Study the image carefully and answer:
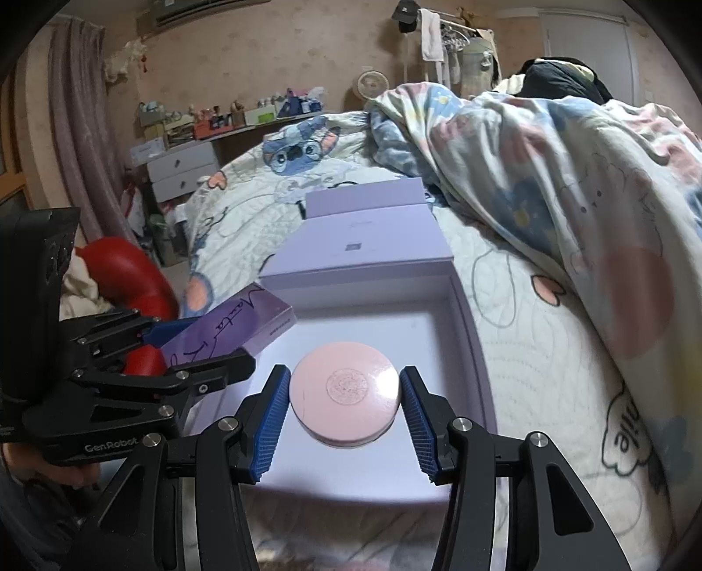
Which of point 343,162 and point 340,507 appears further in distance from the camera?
point 343,162

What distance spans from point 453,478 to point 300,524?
6.70 inches

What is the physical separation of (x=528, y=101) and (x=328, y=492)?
648mm

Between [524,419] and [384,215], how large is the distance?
345 millimetres

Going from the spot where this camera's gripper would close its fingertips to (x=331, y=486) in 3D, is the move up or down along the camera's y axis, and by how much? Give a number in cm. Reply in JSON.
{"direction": "down", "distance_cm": 10.8}

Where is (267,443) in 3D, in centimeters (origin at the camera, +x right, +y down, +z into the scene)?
(-2.6, 4.7, 7.7)

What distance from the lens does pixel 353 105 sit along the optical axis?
1.56 meters

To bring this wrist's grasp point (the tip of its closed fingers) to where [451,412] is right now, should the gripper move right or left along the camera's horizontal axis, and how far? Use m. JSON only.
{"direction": "right", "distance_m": 0.034}

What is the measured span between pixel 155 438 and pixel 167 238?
168.3 cm

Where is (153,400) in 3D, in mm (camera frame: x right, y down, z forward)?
(-90, 47, 97)

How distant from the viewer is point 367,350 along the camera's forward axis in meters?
0.12

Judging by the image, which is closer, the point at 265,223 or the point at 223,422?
the point at 223,422

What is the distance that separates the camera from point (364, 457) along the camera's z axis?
188 millimetres

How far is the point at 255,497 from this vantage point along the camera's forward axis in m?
0.17

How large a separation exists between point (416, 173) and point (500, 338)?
1.492 ft

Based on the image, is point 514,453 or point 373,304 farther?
point 373,304

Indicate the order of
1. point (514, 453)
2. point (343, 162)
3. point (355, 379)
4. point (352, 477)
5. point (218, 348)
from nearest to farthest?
point (514, 453)
point (355, 379)
point (218, 348)
point (352, 477)
point (343, 162)

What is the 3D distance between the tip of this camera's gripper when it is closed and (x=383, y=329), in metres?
0.16

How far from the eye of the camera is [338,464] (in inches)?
7.39

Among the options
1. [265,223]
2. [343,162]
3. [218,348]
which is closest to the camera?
[218,348]

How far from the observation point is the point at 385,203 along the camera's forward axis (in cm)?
45.8

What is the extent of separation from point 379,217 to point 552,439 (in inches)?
14.68

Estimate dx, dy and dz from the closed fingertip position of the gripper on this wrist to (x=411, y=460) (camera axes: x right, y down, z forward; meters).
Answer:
(0.049, 0.087, 0.049)

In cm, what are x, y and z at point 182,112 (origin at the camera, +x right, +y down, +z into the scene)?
(-108.2, -123.9, 122.2)

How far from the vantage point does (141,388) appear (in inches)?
3.70

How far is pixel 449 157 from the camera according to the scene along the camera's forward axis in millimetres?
458

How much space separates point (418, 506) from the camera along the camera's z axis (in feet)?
0.50
